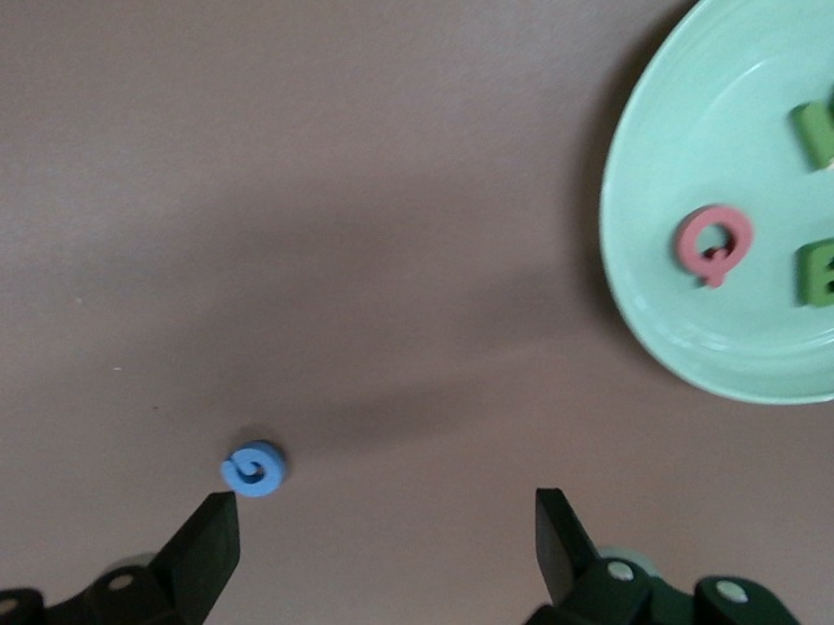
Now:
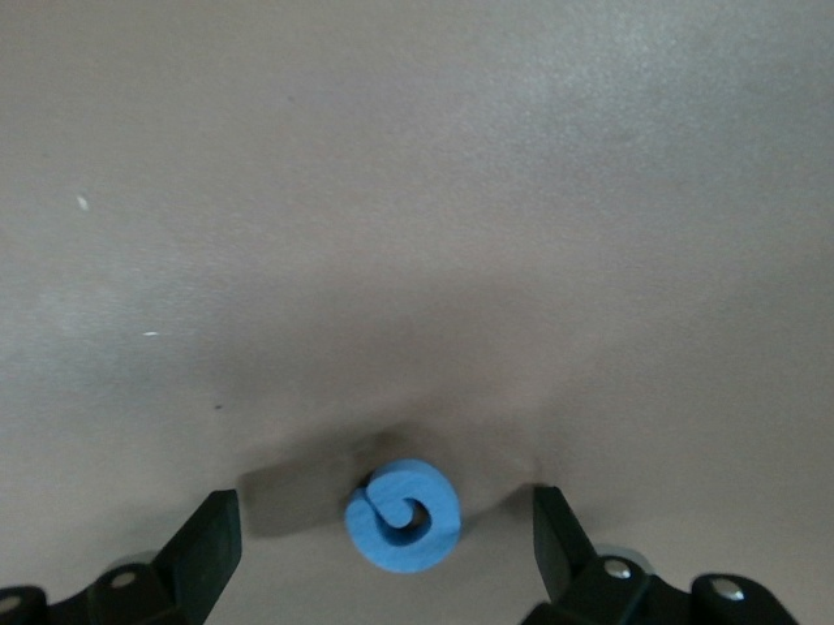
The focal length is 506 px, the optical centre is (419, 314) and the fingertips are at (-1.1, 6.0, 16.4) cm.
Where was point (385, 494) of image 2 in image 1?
[241, 459]
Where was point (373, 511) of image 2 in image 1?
[235, 466]
